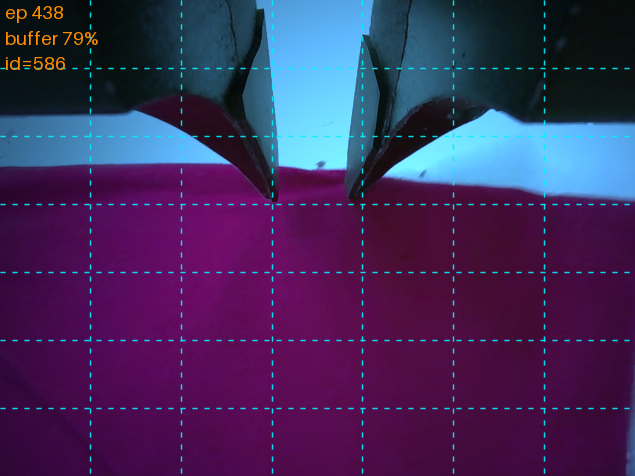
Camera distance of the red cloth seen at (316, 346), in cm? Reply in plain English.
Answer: The estimated depth of the red cloth seen at (316, 346) from the camera is 12.9 centimetres.
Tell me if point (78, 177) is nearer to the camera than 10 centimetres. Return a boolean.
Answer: False
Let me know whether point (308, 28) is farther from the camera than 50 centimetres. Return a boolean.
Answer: False
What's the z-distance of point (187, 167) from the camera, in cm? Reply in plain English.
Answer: Point (187, 167) appears at a camera distance of 19.7 centimetres.
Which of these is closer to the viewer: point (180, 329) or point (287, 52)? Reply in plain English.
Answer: Out of point (180, 329) and point (287, 52), closest to the camera is point (180, 329).
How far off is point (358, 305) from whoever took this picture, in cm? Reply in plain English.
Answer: In this image, the depth of point (358, 305) is roughly 13.1 centimetres.
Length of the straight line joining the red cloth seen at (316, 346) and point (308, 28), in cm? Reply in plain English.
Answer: In the real scene, the red cloth seen at (316, 346) and point (308, 28) are separated by 19.1 centimetres, point to point.
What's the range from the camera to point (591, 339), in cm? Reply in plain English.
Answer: The image puts point (591, 339) at a depth of 10.7 centimetres.
